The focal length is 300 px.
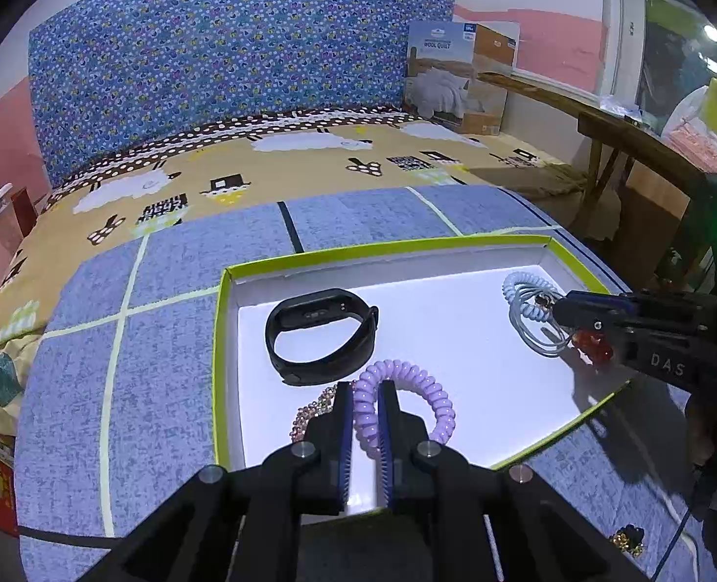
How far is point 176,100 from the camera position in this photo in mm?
847

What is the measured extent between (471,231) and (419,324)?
15.2cm

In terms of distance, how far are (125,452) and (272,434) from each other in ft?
0.297

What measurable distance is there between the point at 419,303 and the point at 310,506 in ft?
0.538

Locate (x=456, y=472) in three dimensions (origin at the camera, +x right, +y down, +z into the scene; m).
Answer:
(0.025, 0.046, 0.063)

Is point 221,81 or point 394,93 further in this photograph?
point 394,93

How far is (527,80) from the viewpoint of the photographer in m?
0.971

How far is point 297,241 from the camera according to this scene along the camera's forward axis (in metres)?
0.261

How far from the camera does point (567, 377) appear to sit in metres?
0.162

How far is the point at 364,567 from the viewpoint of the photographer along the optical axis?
86 millimetres

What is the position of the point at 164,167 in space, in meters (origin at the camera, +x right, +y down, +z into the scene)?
(-0.556, -0.367, 0.681)

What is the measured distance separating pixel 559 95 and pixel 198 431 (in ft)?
2.027

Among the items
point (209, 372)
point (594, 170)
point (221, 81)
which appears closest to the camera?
point (209, 372)

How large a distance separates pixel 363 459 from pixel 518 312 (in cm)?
14.9

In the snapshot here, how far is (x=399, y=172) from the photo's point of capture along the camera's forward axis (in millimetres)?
614

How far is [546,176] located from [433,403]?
87.0 cm

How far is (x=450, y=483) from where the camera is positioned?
59mm

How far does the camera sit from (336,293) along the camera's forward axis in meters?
0.182

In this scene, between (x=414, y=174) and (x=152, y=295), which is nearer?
(x=152, y=295)

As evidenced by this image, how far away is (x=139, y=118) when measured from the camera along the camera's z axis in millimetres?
801

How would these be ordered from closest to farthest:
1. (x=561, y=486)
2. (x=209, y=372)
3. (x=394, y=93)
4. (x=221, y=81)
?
(x=561, y=486)
(x=209, y=372)
(x=221, y=81)
(x=394, y=93)

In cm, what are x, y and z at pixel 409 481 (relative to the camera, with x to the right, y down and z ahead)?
(1.3, 4.8, 6.5)

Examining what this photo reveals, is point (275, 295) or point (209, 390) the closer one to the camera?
point (209, 390)
